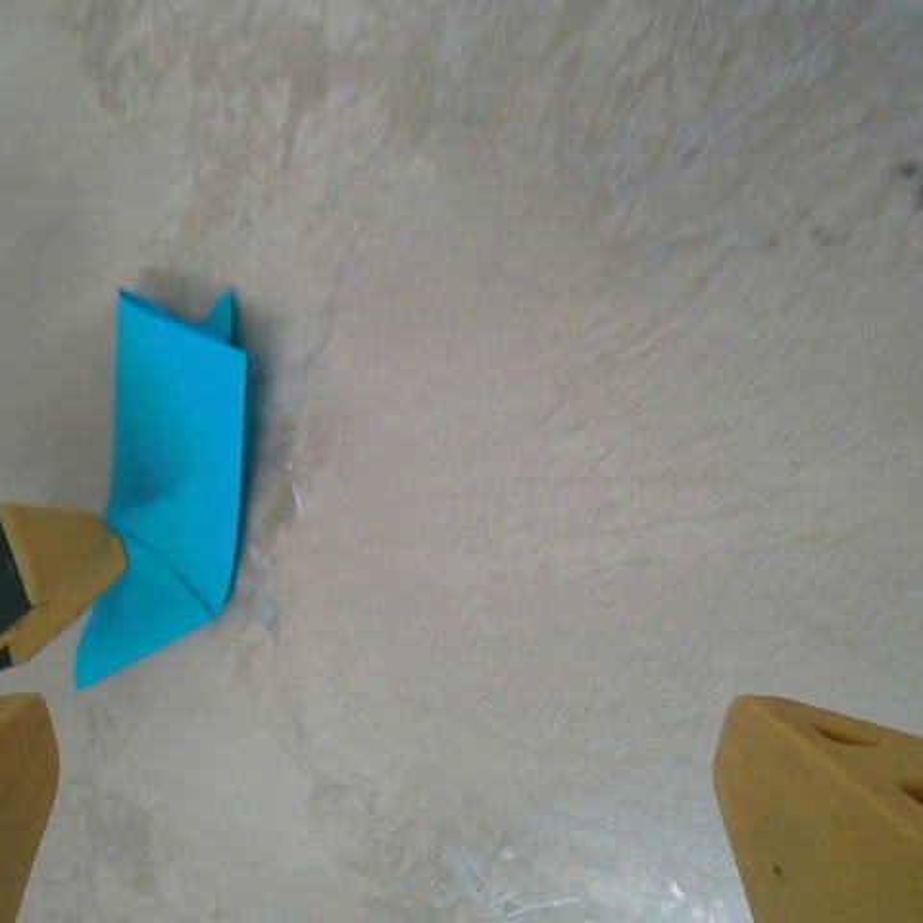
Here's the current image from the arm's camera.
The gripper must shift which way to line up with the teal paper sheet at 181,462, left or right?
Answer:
left
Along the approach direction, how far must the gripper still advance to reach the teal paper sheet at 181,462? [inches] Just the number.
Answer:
7.2
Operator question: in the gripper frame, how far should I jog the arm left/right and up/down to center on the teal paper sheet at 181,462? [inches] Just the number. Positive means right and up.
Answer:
-3.0, -2.2
